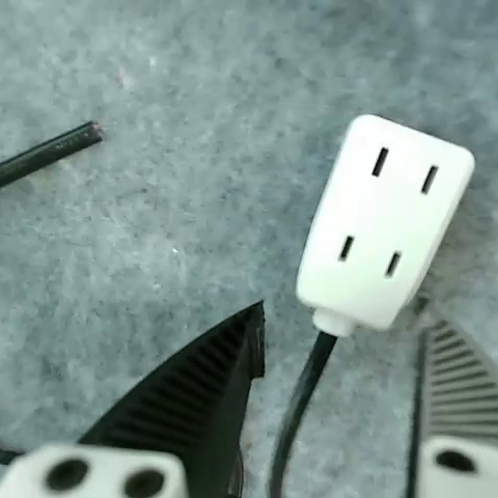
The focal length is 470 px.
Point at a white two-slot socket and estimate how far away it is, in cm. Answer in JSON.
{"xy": [398, 181], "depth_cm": 10.7}
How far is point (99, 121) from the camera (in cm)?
12.0
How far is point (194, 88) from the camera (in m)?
0.117
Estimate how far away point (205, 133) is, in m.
0.122
